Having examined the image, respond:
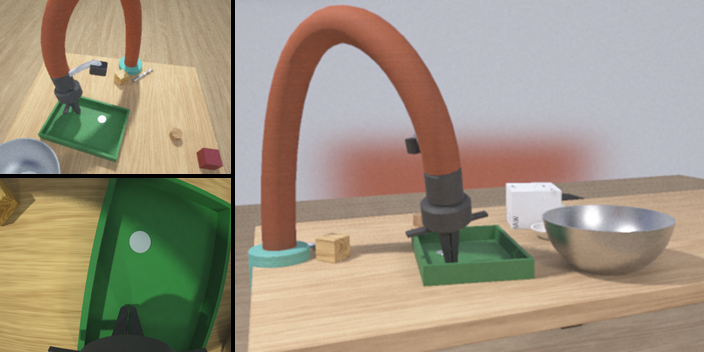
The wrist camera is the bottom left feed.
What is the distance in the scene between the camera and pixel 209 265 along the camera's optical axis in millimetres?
171

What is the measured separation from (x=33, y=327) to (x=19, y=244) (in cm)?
9.7

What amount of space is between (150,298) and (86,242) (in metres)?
0.092

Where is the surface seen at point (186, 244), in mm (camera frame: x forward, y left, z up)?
(166, -82, 24)

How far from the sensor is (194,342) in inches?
6.59

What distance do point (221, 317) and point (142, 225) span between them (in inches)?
6.83

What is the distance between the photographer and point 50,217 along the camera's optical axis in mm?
156

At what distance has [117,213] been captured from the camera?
0.158 meters

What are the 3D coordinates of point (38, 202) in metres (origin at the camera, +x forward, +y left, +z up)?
(0.153, 0.089, 0.070)

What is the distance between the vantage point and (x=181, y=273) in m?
0.168

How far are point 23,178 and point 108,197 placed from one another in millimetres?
120

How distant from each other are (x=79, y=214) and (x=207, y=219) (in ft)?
0.510

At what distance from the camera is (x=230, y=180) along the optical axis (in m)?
0.171

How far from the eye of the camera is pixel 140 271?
0.164m

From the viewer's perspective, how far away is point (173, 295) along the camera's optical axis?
0.168 metres

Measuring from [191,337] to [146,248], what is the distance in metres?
0.133

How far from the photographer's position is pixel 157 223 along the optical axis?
0.162 meters

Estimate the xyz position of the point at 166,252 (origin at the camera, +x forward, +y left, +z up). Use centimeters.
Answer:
(16.5, -5.7, 1.4)
